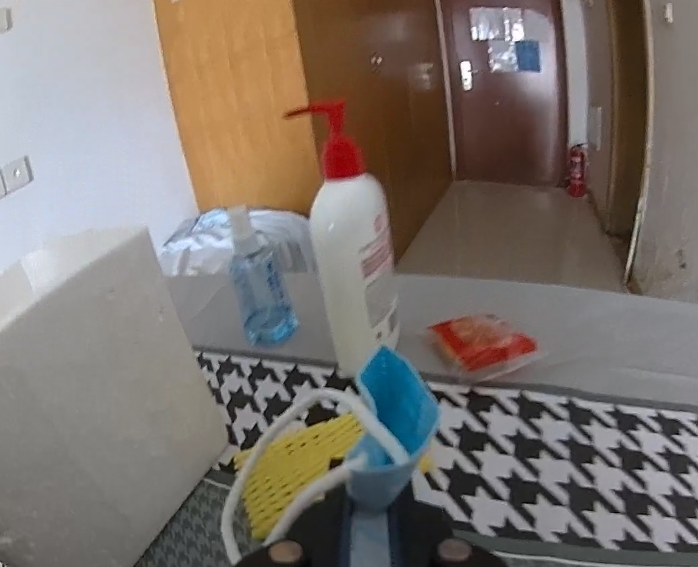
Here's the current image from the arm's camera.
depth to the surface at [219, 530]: 0.205 m
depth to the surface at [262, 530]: 0.188 m
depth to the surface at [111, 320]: 0.182 m
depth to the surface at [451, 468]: 0.223 m
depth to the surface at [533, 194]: 3.173 m
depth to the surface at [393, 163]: 2.086 m
